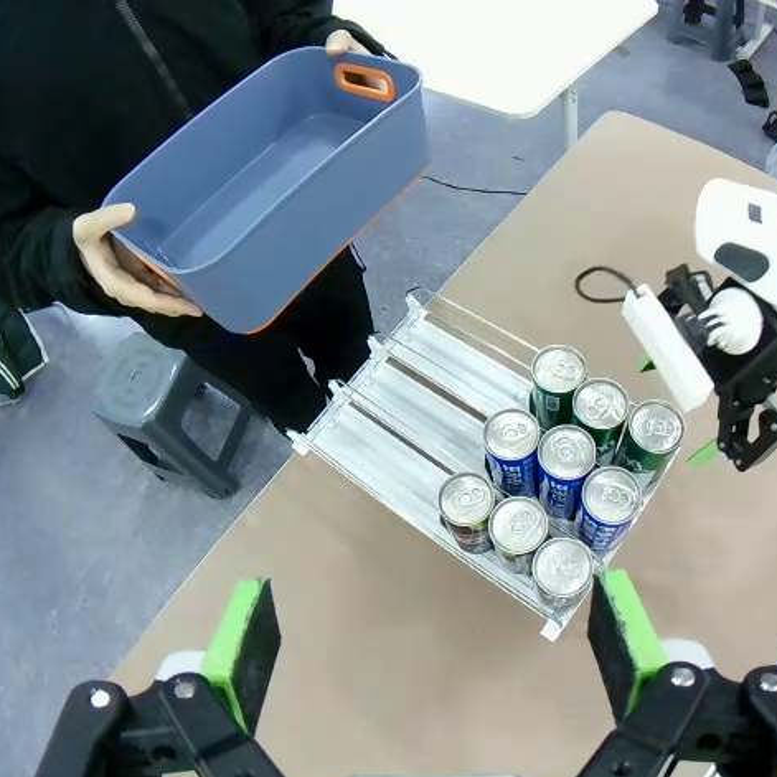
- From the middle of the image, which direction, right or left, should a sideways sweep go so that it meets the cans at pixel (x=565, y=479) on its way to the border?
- Right
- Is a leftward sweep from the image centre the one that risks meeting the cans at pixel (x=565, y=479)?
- No
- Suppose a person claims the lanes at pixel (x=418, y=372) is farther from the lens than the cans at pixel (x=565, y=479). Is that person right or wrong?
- Right
